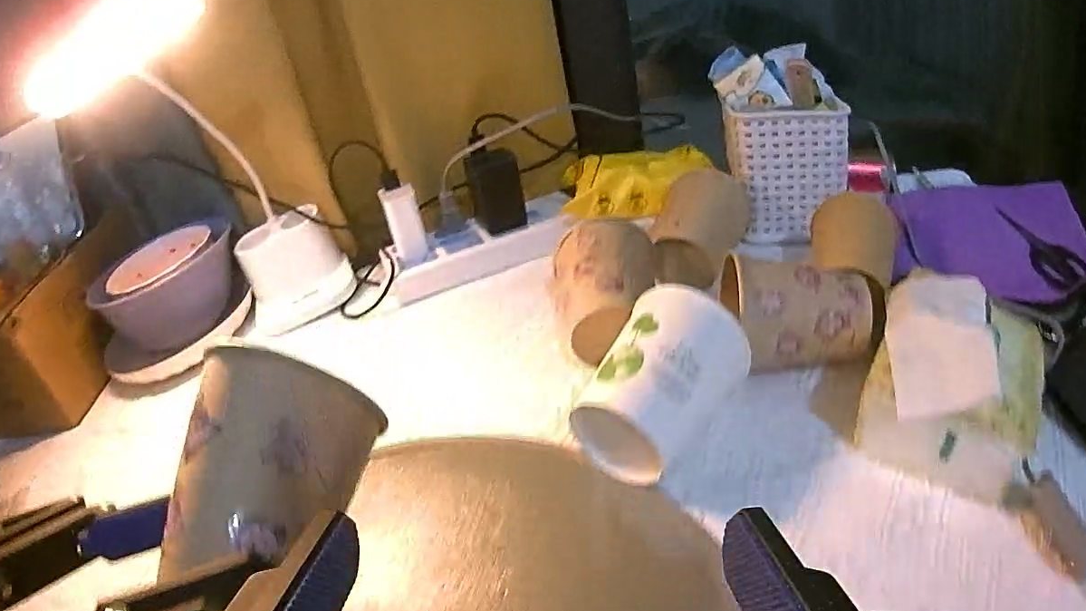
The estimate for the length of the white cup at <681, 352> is 10.1 centimeters.
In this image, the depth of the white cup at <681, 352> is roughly 25.5 centimeters.
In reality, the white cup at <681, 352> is 5.8 centimeters wide.
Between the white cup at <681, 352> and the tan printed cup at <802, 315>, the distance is 8.0 centimeters.
